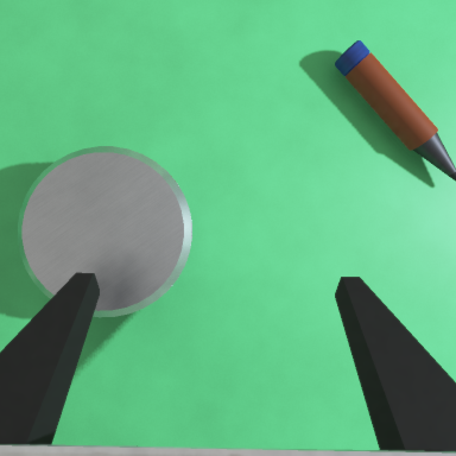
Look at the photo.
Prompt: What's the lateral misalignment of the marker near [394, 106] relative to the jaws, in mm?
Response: right: 101 millimeters

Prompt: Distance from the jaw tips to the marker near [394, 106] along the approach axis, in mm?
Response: ~104 millimeters

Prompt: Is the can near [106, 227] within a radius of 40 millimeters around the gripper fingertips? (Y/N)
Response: N

